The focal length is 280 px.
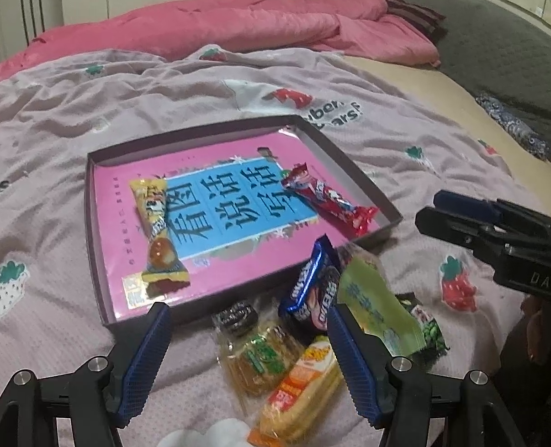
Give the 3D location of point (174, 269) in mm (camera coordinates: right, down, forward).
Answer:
(-84, 38, 222)

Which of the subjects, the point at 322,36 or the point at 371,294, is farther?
the point at 322,36

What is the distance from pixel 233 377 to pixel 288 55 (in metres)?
0.654

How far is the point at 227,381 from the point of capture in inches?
7.18

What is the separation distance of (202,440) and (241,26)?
2.875ft

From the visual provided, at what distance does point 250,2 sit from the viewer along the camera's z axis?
44.66 inches

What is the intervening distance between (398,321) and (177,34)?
748mm

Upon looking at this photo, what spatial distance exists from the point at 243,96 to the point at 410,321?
0.422 m

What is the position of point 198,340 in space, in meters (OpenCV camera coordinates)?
(-0.058, 0.090, 0.197)

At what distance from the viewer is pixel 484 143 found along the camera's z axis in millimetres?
505

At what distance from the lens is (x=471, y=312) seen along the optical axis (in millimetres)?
238

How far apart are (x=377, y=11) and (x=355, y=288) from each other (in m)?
1.683

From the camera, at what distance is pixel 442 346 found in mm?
208

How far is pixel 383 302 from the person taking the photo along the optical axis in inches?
6.68

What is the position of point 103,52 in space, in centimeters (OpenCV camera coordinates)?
(-36.6, -38.4, 44.8)

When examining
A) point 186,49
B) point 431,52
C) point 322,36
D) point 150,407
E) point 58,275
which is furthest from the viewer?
point 431,52

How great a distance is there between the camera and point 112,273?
21.7 centimetres

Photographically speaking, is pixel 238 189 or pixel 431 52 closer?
pixel 238 189

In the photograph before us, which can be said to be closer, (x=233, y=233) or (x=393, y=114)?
(x=233, y=233)

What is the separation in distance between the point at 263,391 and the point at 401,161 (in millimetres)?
374

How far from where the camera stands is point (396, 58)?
3.233 feet

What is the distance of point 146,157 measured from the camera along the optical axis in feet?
1.064

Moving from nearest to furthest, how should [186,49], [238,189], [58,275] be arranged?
[58,275], [238,189], [186,49]
